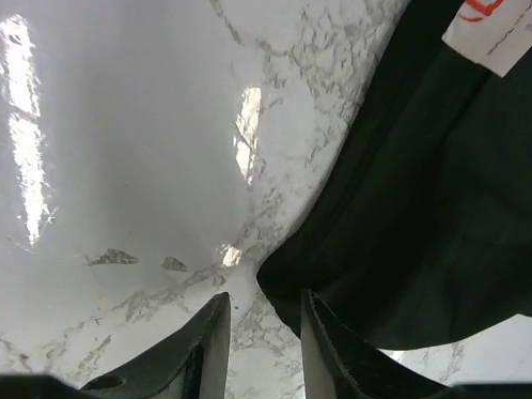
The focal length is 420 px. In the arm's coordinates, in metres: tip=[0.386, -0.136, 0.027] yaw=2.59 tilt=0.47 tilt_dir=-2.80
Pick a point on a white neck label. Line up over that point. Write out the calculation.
White neck label: pixel (495, 28)
Where the gripper would land: (251, 280)
Gap right in the picture ≈ 0.063 m
Gap up in the picture ≈ 0.086 m
Picture right, in the arm's axes = (cos(yaw), sin(yaw)) = (cos(2.59), sin(2.59)) = (-0.852, 0.524)
Picture up, in the arm's axes = (-sin(yaw), cos(yaw)) = (-0.524, -0.852)
Move = gap right × picture right + gap up × picture up = 0.063 × (-0.852, 0.524) + 0.086 × (-0.524, -0.852) = (-0.099, -0.040) m
Goal = tip + move = (0.386, -0.136) + (-0.099, -0.040) = (0.287, -0.176) m
Distance to move = √((-0.099)² + (-0.040)²) = 0.107 m
Lined up already (within 0.02 m)? 0.107 ≥ 0.02, so no
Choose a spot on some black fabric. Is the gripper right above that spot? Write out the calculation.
Black fabric: pixel (455, 220)
Where the gripper would land: (251, 280)
Gap right in the picture ≈ 0.081 m
Gap up in the picture ≈ 0.018 m
Picture right, in the arm's axes = (cos(yaw), sin(yaw)) = (cos(2.59), sin(2.59)) = (-0.852, 0.524)
Picture up, in the arm's axes = (-sin(yaw), cos(yaw)) = (-0.524, -0.852)
Move = gap right × picture right + gap up × picture up = 0.081 × (-0.852, 0.524) + 0.018 × (-0.524, -0.852) = (-0.078, 0.027) m
Goal = tip + move = (0.386, -0.136) + (-0.078, 0.027) = (0.308, -0.109) m
Distance to move = √((-0.078)² + 0.027²) = 0.083 m
Lined up (within 0.02 m)? 0.083 ≥ 0.02, so no
